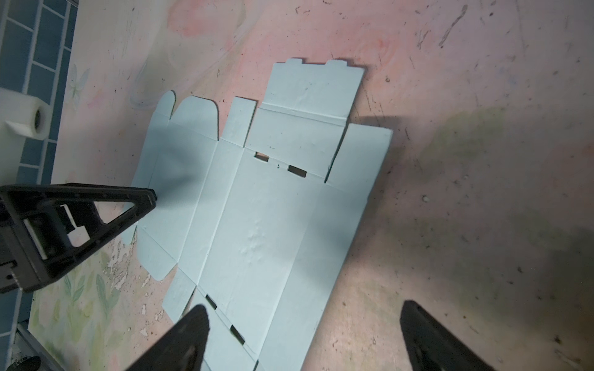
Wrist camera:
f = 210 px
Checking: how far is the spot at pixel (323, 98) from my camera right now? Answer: 182 millimetres.
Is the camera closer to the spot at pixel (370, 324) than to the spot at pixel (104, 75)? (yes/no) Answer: Yes.
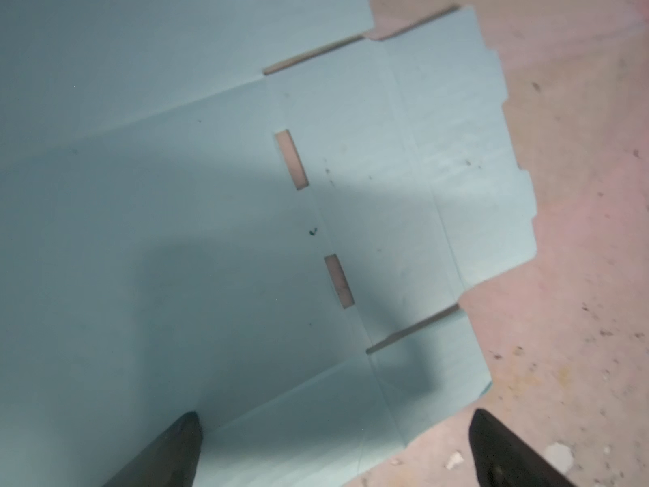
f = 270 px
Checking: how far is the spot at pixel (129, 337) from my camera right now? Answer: 93 millimetres.
